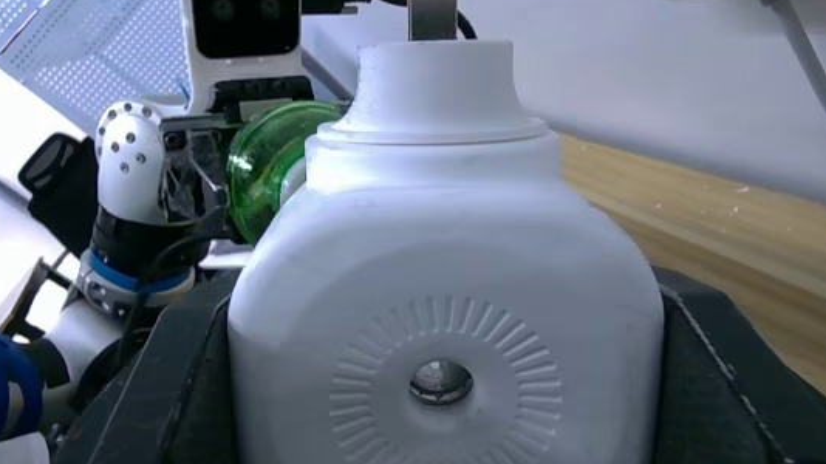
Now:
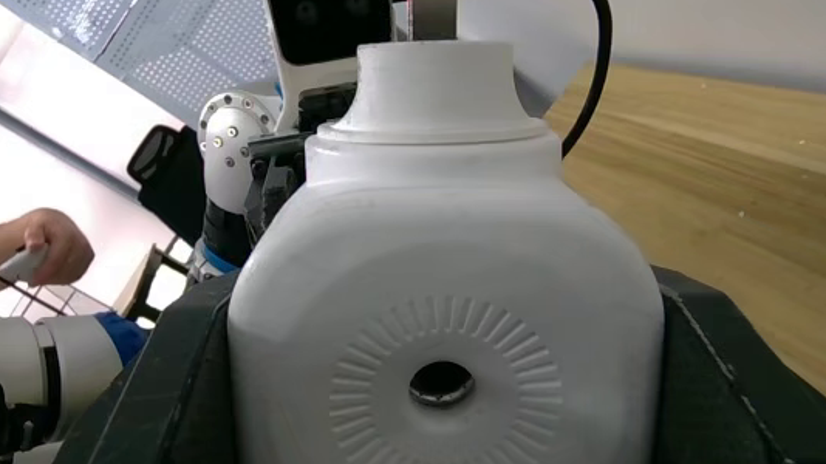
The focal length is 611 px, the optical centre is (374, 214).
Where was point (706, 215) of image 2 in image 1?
hidden
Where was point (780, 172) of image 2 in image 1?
[640, 231]
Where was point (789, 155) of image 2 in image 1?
[649, 216]
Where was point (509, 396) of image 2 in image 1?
moved
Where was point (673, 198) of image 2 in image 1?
hidden
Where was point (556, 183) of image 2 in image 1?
on the gripper
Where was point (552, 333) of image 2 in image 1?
moved
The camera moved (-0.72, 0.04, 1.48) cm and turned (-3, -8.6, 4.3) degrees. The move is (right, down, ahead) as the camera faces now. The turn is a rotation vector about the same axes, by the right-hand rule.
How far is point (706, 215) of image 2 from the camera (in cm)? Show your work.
In image 1: hidden, so can't triangulate
Estimated depth ≈ 41.7 cm
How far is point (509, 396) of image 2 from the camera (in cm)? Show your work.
In image 1: it moved, so can't triangulate
Estimated depth ≈ 7.8 cm
